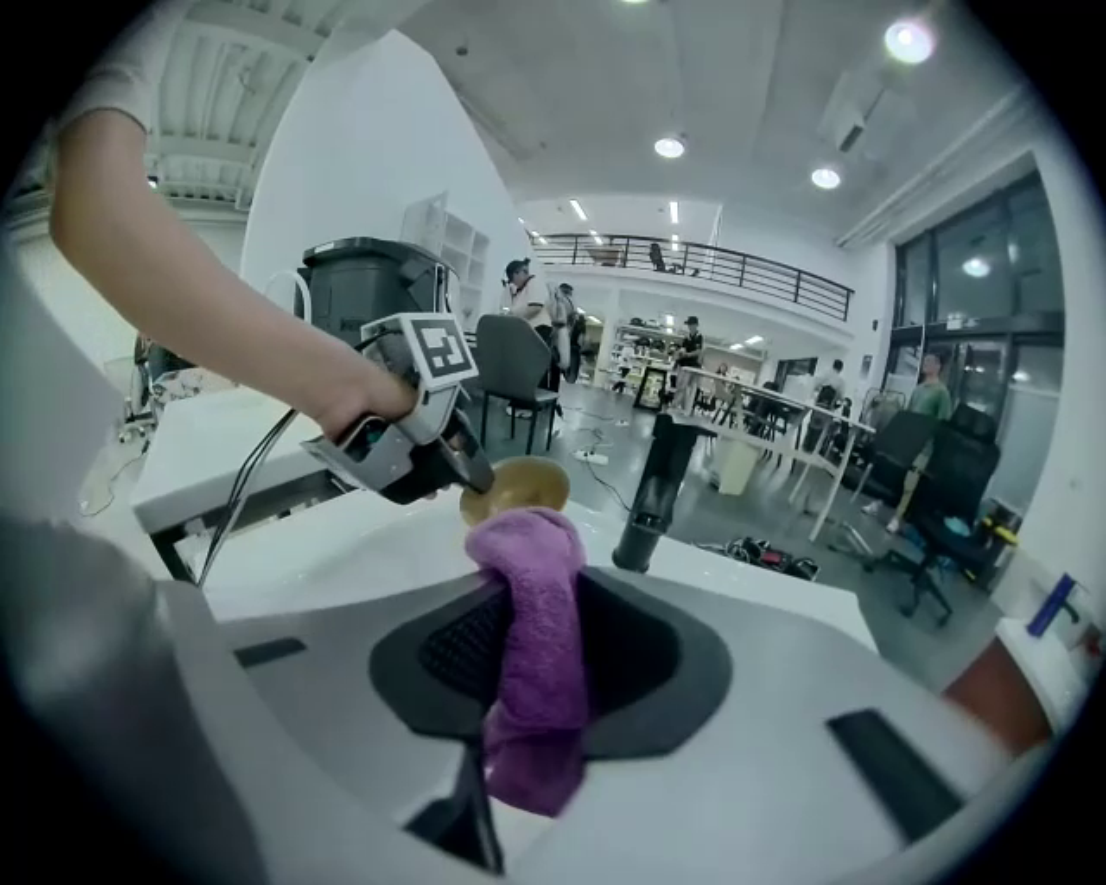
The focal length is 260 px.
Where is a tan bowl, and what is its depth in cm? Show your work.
Pixel: (527, 481)
Opposite edges: (461, 497), (566, 477)
Span in pixels = sqrt((566 - 461)^2 + (497 - 477)^2) = 107 px
True span: about 11.7 cm
Depth = focal length * true span / span in pixels = 260 * 11.7 / 107 = 28.4 cm
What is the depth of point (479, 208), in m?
2.143
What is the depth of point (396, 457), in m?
0.181
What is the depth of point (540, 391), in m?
1.349
